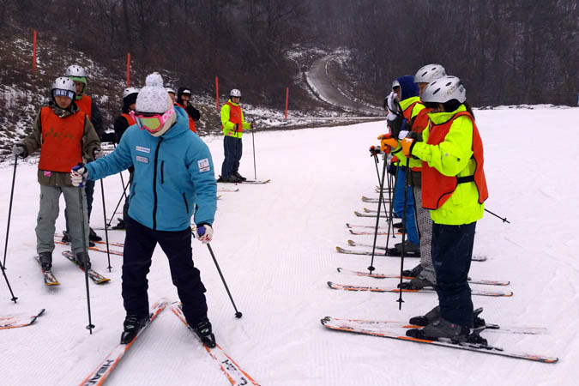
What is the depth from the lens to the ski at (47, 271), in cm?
406.6
